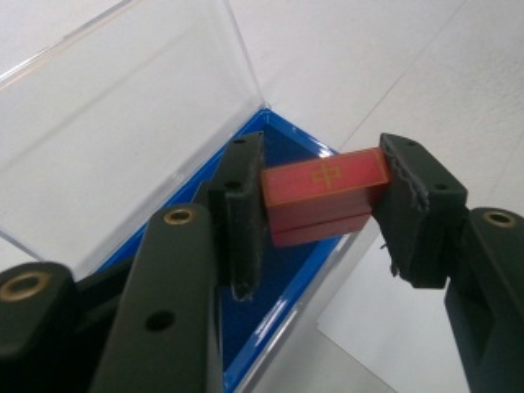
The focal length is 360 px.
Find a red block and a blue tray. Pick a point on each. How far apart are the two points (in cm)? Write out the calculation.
Red block: at (321, 192), depth ≈ 9.8 cm
Blue tray: at (251, 318), depth ≈ 16.1 cm
Offset across the image ≈ 6.3 cm
Depth offset = 16.1 - 9.8 = 6.3 cm
Total distance = √(offset across the image² + depth offset²) = √(6.3² + 6.3²) = 8.9 cm
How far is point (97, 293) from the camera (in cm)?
7.1
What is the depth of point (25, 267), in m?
0.062
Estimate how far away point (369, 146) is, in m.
0.227
